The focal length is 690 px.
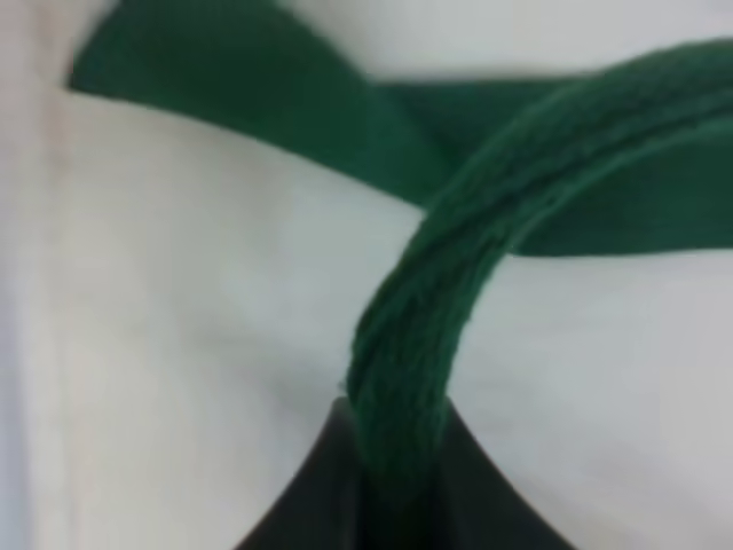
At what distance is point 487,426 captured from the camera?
214 millimetres

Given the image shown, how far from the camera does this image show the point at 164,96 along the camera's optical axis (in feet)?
0.606

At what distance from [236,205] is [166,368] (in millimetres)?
53

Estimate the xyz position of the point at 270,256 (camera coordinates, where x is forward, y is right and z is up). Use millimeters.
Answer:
(197, -27, 4)

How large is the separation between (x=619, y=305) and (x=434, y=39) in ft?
0.304

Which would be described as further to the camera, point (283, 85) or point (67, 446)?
point (67, 446)

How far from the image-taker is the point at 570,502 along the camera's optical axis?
0.728ft

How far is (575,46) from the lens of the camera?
18.6cm

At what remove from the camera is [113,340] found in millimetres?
203

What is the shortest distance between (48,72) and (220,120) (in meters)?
0.046

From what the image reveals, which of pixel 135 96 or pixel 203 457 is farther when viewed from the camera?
pixel 203 457

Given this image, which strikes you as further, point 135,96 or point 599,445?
point 599,445

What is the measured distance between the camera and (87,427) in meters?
0.210

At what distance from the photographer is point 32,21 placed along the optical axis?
7.05 inches

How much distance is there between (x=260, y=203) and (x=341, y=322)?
0.042 m

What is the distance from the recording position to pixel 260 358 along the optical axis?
0.674 ft

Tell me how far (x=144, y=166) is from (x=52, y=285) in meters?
0.044

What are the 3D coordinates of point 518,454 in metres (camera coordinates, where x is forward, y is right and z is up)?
(0.217, 0.047, -0.057)

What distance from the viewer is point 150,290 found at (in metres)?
0.199

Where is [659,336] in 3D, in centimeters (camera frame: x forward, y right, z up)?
(20.9, 8.7, -1.9)
